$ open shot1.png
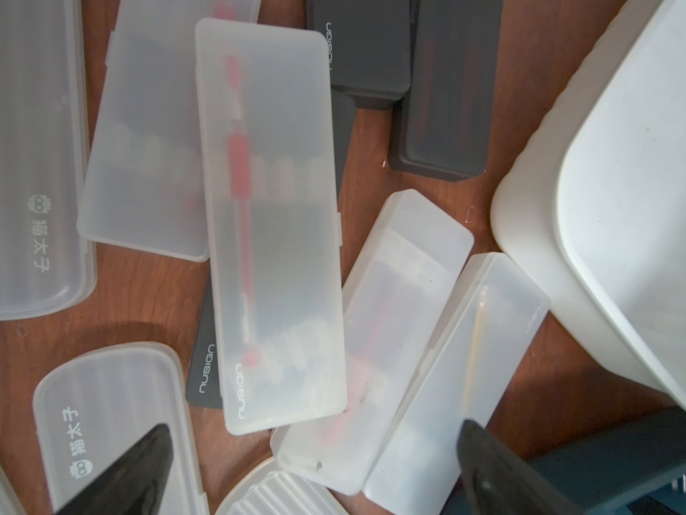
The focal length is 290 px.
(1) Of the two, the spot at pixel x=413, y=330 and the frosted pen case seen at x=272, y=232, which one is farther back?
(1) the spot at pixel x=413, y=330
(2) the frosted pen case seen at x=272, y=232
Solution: (1)
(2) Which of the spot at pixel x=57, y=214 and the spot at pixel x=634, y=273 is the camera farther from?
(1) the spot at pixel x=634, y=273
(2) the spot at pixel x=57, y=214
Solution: (1)
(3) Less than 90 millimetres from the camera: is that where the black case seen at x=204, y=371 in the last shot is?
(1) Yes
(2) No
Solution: (2)
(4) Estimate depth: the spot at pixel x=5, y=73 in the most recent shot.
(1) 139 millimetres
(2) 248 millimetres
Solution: (1)
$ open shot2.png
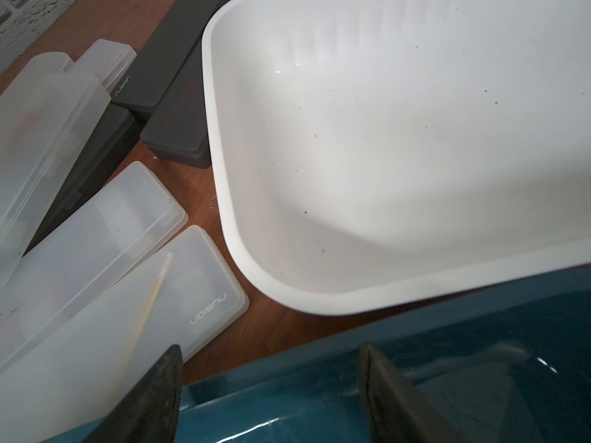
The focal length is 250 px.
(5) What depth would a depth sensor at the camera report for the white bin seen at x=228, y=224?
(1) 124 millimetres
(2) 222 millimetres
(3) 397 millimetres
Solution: (1)
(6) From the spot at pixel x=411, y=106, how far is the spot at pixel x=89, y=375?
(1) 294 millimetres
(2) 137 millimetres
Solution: (1)
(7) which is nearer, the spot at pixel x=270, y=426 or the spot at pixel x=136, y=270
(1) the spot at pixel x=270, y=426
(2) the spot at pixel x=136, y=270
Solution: (1)
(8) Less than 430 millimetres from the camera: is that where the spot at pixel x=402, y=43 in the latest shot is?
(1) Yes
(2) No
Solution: (1)
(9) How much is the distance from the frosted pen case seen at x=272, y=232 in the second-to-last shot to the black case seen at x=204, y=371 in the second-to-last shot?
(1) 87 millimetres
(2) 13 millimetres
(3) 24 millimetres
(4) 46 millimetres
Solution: (1)
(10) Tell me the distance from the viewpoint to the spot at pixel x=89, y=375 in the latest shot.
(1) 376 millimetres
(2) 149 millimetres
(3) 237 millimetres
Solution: (2)
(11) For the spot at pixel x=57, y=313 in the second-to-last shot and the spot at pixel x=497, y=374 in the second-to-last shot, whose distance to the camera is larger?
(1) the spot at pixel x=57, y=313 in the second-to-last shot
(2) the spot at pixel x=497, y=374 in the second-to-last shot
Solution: (2)
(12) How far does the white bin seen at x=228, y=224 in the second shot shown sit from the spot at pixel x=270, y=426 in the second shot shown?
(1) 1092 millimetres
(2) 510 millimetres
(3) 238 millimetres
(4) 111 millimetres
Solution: (4)
